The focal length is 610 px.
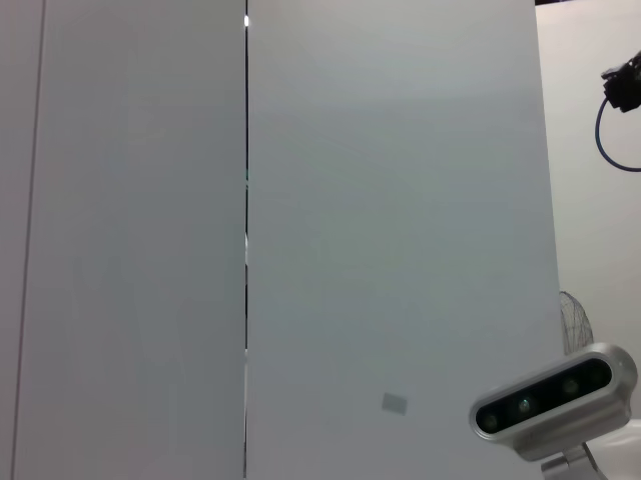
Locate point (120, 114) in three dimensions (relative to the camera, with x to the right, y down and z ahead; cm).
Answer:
(-18.5, -12.4, 59.0)

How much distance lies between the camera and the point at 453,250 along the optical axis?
76.5 centimetres

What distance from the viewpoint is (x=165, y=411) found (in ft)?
2.06

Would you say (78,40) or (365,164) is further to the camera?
(365,164)

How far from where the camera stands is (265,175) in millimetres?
856

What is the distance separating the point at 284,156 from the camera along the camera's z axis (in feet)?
2.80

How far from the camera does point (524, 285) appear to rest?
0.73 m

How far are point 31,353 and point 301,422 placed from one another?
0.41 m

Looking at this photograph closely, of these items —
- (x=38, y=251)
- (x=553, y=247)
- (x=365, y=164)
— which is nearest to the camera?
(x=38, y=251)

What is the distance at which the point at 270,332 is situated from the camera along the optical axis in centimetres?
81.5

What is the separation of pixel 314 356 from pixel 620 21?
2.16 meters

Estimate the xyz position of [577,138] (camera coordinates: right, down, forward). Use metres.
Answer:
(0.981, -0.390, 2.292)

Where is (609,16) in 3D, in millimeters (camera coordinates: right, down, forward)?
(1125, -864, 2343)

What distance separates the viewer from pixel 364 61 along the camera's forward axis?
0.84 m

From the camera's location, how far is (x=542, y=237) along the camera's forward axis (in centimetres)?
73.6

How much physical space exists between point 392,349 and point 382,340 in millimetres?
17

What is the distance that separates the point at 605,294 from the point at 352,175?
1739 mm

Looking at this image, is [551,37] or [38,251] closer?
[38,251]

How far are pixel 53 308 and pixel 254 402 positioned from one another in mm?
379

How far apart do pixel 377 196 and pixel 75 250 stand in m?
0.41

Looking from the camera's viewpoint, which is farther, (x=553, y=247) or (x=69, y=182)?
(x=553, y=247)

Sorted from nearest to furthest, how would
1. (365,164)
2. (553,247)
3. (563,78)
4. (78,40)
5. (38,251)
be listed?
(38,251)
(78,40)
(553,247)
(365,164)
(563,78)

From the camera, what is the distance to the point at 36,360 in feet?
1.52
